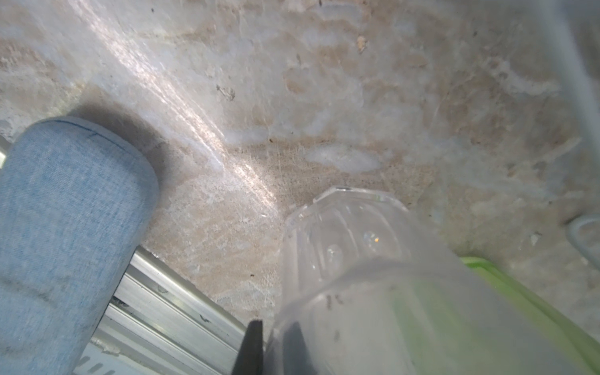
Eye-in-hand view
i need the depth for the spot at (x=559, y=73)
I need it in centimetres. 13.1
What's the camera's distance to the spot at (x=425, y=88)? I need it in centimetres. 12.7
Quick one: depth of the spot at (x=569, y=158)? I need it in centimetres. 15.2
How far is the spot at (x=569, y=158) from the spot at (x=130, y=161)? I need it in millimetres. 213
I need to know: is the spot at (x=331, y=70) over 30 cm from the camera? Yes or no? no
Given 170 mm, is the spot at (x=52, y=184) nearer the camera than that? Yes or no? yes
